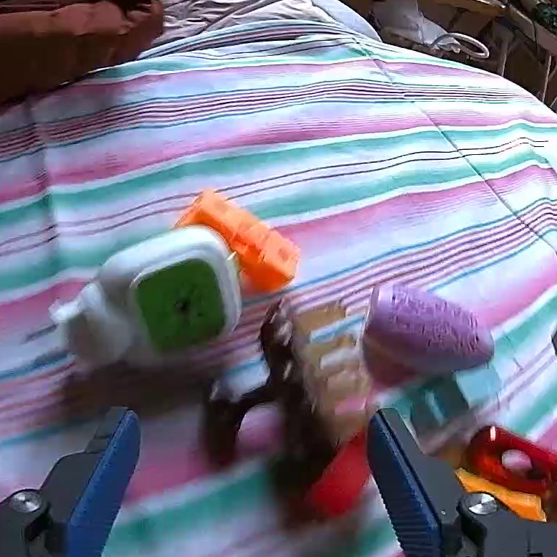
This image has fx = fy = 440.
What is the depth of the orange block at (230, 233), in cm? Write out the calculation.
Physical span ≈ 6.2 cm
Endpoints: (193, 201), (288, 285)
Span in the image = √((288 - 193)² + (285 - 201)²) = 127 px
Depth = focal length · physical span / span in the image = 440 · 6.2 / 127 = 21.5 cm
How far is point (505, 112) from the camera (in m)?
0.42
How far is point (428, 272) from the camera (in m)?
0.26
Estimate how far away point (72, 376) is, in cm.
18.4
